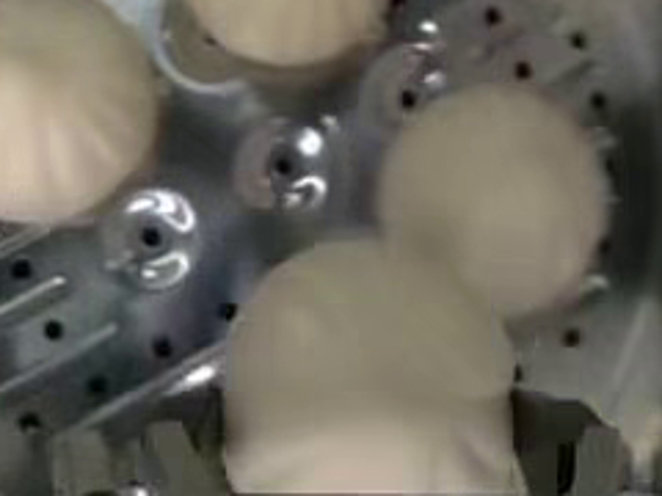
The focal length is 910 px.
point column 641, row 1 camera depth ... 29.8 cm.
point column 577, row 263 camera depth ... 28.4 cm.
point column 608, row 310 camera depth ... 31.4 cm.
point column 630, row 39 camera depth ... 31.5 cm.
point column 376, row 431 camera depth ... 22.5 cm.
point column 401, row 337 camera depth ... 23.3 cm.
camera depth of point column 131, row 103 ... 27.6 cm.
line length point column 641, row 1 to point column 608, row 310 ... 10.5 cm.
